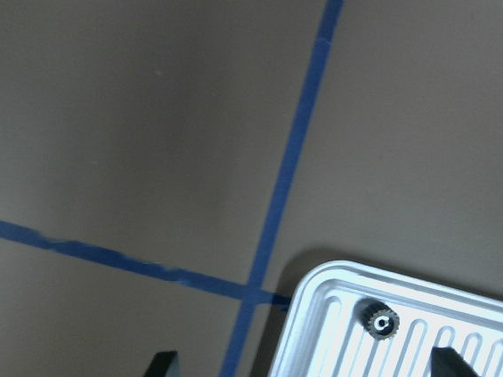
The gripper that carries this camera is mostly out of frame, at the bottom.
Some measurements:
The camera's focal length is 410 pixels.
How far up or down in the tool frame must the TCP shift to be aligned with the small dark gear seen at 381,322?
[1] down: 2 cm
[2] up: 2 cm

1

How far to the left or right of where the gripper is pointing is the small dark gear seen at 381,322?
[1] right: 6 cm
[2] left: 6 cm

1

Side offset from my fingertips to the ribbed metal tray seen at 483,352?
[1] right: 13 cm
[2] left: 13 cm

1

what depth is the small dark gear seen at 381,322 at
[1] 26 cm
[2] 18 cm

1

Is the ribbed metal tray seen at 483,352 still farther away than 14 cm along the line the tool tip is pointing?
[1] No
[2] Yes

1

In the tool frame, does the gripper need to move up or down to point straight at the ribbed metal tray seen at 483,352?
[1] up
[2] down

2

